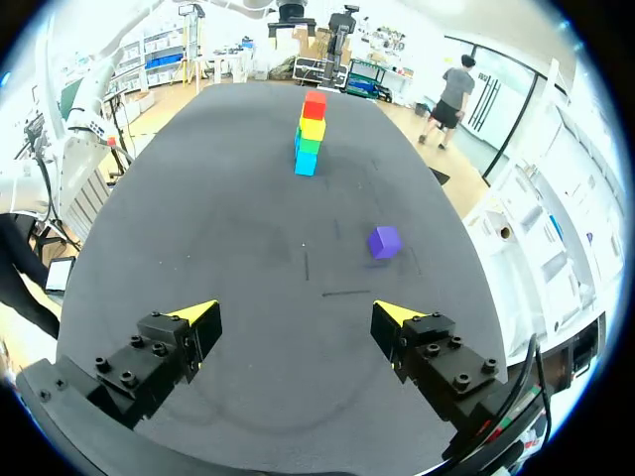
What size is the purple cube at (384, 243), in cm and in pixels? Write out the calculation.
Actual size ≈ 4.2 cm
Endpoints: (384, 226), (384, 259)
Size in the image = 259 - 226 = 33 px
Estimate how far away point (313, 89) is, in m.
0.672
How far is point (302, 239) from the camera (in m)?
0.255
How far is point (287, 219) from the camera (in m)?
0.270
